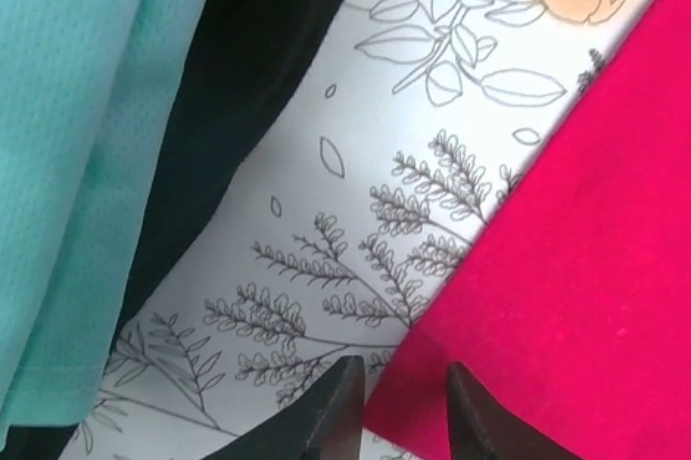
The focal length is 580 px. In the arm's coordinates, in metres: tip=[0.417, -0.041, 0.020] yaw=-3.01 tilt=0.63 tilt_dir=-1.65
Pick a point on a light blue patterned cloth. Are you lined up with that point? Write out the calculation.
Light blue patterned cloth: pixel (68, 36)
Going straight down, the gripper lands at: (398, 368)
Gap right in the image: about -0.053 m
Gap up in the image: about 0.071 m
Image right, in the arm's axes = (cos(yaw), sin(yaw)) = (cos(-3.01), sin(-3.01)) = (-0.991, -0.131)
Image up, in the arm's axes = (-sin(yaw), cos(yaw)) = (0.131, -0.991)
Move = gap right * image right + gap up * image up = -0.053 * (-0.991, -0.131) + 0.071 * (0.131, -0.991) = (0.062, -0.063) m
Target = tip + move = (0.417, -0.041) + (0.062, -0.063) = (0.479, -0.104) m
Length of the move = sqrt(0.062^2 + (-0.063)^2) = 0.088 m
Lined up (within 0.02 m)? 0.088 >= 0.02, so no
